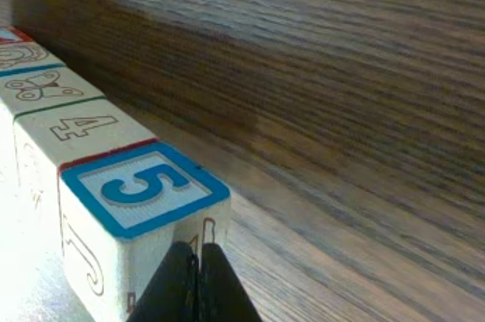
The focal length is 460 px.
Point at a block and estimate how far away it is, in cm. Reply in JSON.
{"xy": [142, 199], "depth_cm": 9.8}
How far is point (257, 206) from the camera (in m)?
0.13
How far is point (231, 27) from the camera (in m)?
0.12
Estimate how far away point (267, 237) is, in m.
0.13
